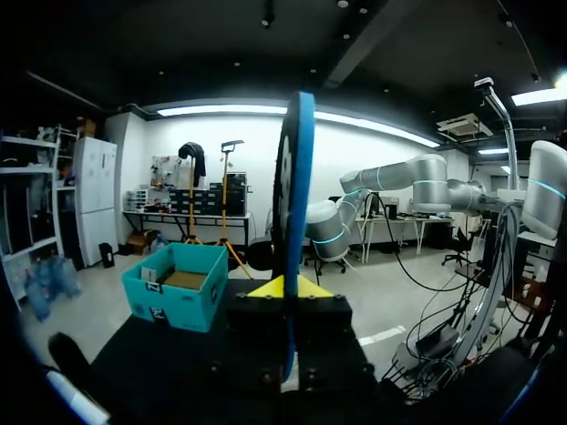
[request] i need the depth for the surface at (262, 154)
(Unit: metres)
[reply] 3.38 metres
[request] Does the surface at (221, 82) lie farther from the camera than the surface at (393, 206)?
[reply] Nope
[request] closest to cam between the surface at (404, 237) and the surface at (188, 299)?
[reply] The surface at (188, 299)
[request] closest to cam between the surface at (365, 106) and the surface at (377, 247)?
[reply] The surface at (365, 106)
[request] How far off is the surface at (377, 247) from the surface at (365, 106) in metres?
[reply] 3.05 metres
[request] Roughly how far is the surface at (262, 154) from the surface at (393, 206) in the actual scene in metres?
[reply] 2.76 metres
